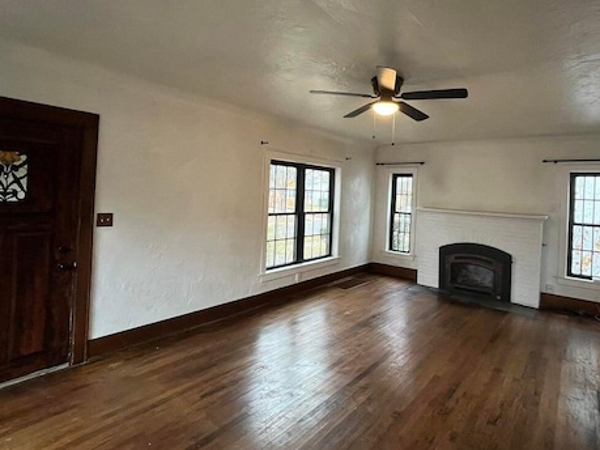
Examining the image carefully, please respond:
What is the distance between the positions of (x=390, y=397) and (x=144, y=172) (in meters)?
3.06

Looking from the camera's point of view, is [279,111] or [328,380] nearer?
[328,380]

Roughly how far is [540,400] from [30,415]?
146 inches

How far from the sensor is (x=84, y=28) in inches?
96.7

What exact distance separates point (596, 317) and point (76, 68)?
6.70 meters

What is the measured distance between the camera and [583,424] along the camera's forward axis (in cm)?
255

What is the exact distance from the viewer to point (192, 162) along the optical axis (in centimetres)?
416

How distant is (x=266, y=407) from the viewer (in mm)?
2831

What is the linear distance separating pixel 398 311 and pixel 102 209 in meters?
3.70

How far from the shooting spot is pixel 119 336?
12.5ft

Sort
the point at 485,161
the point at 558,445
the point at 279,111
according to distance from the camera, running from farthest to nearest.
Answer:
the point at 485,161 → the point at 279,111 → the point at 558,445

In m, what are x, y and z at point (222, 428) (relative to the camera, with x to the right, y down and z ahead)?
(-0.48, 1.32, 2.60)

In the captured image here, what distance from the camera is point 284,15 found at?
2.02 m

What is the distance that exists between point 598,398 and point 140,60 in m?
4.67

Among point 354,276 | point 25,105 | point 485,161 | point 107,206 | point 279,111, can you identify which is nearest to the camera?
point 25,105

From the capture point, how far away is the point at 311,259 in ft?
20.0

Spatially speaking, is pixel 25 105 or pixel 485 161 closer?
pixel 25 105

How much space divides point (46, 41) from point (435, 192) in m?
5.66

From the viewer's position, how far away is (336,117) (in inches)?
184

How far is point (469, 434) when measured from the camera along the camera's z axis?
2461 millimetres

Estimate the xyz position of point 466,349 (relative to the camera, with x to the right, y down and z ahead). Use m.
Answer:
(1.76, 1.30, 3.78)

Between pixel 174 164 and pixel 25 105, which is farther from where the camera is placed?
pixel 174 164

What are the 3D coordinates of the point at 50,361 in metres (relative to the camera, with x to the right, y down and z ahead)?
(-2.05, 1.11, 3.41)
